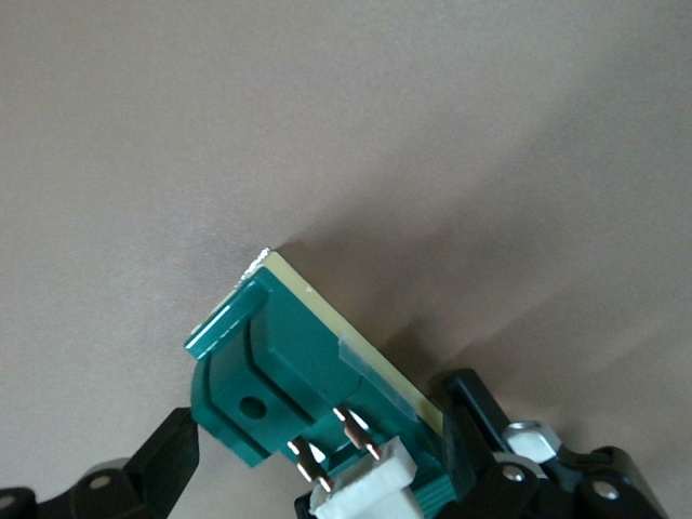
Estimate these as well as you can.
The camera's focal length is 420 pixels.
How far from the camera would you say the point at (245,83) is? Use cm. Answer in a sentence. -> The distance between the lens and the point at (245,83) is 14.0 centimeters.
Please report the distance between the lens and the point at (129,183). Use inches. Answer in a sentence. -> Measured from the camera, the point at (129,183) is 6.2 inches away.
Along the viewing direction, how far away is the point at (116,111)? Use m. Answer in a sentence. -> The point at (116,111) has a depth from the camera of 0.149 meters.
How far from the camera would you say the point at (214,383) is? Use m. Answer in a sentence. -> The point at (214,383) sits 0.133 meters from the camera.
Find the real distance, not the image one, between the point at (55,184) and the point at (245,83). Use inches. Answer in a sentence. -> Between the point at (55,184) and the point at (245,83), the distance is 3.4 inches.
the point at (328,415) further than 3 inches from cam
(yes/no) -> Yes
